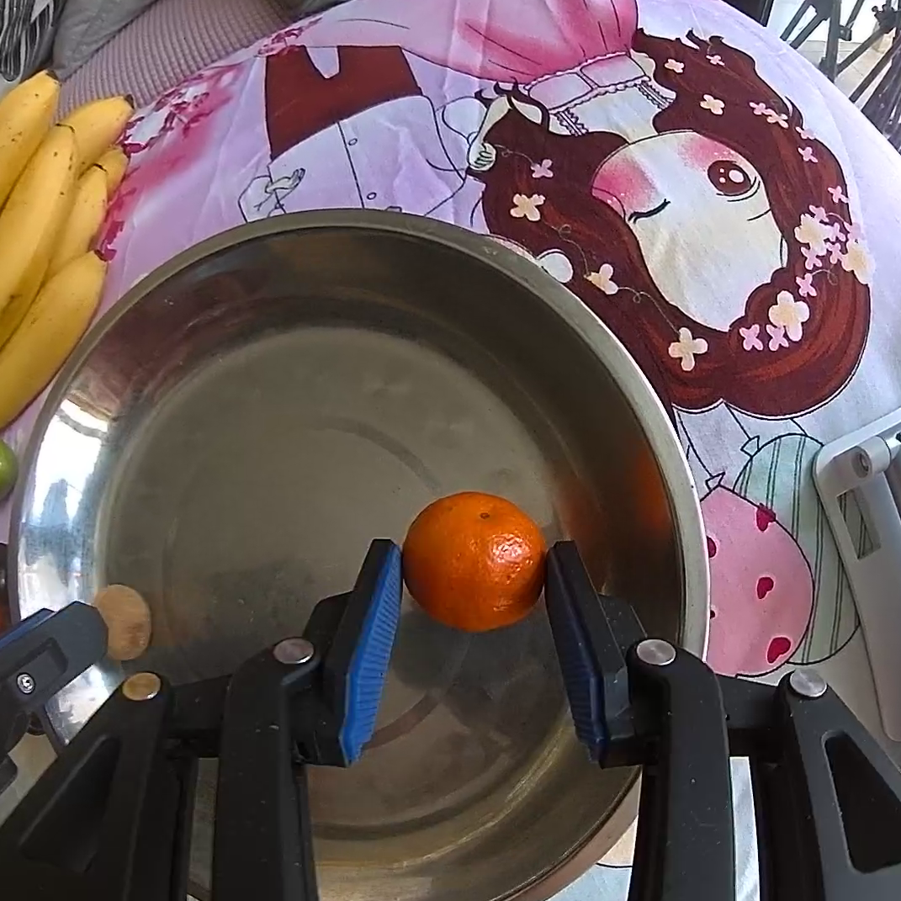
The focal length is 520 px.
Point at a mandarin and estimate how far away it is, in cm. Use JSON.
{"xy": [476, 558], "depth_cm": 11.7}
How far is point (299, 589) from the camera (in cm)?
15.6
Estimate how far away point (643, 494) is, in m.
0.128
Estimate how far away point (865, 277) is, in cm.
15.5
